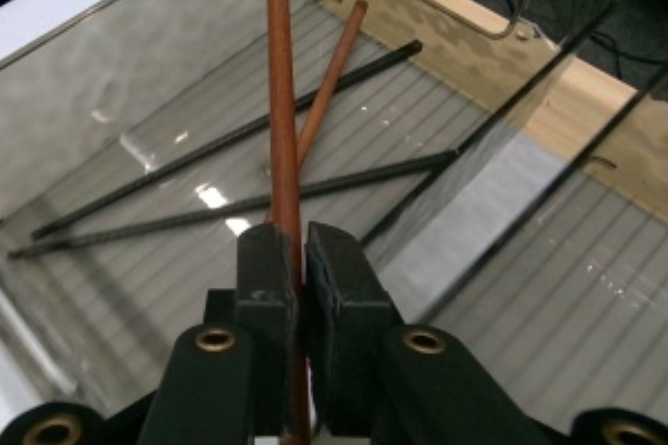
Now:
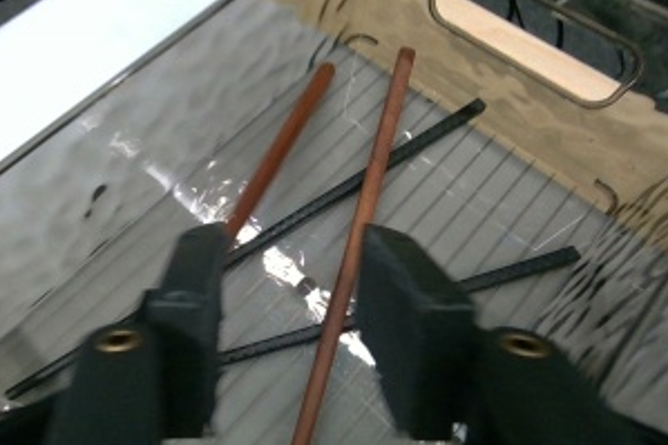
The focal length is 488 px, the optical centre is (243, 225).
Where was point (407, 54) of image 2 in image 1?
[361, 4]
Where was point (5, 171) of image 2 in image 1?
[43, 46]
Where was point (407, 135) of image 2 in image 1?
[356, 65]
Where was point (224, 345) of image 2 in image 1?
[199, 209]
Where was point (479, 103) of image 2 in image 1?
[416, 44]
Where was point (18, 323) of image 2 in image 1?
[43, 191]
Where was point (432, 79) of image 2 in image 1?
[382, 28]
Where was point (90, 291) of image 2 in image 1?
[98, 171]
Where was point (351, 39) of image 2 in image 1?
out of view
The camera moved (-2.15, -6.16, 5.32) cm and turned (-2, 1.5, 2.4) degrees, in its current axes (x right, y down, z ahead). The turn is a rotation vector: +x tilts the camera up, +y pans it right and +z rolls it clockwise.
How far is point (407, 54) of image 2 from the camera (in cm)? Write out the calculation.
In image 1: (361, 4)
Lens distortion: small
With the camera's turn undone = (361, 4) rotated by (2, -1.5, -2.4) degrees = (340, -20)
Shift in y = -20 − 54 = -74 px
Pixels from centre = -20 − 225 = -245 px
Depth = (focal length × move down − pixels from centre × move ahead) ÷ shift = (488 × (-6.16) − (-245) × 5.32) ÷ (-74) = (-3006.08 − (-1303.4)) ÷ (-74) = -1702.68 ÷ (-74) = 23.0 cm
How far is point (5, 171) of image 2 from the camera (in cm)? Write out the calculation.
In image 1: (43, 46)
Lens distortion: small
With the camera's turn undone = (43, 46) rotated by (2, -1.5, -2.4) degrees = (17, 33)
Shift in y = 33 − 171 = -138 px
Pixels from centre = 33 − 225 = -192 px
Depth = (focal length × move down − pixels from centre × move ahead) ÷ shift = (488 × (-6.16) − (-192) × 5.32) ÷ (-138) = (-3006.08 − (-1021.44)) ÷ (-138) = -1984.64 ÷ (-138) = 14.4 cm
